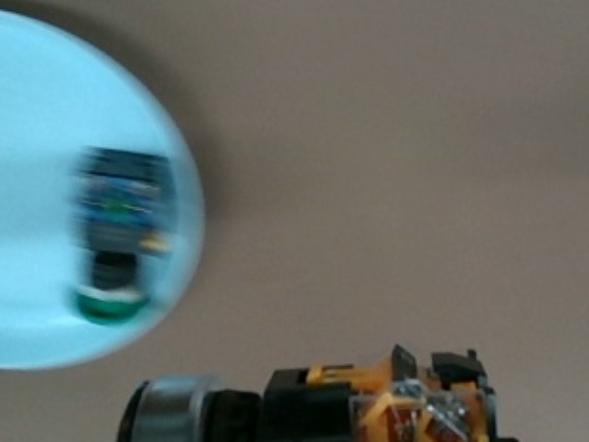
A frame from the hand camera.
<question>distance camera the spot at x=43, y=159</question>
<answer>approximately 36 cm</answer>
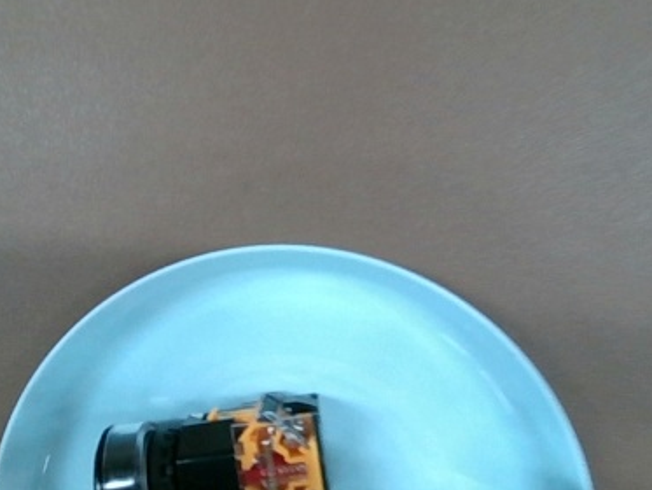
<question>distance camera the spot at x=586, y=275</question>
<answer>approximately 22 cm</answer>
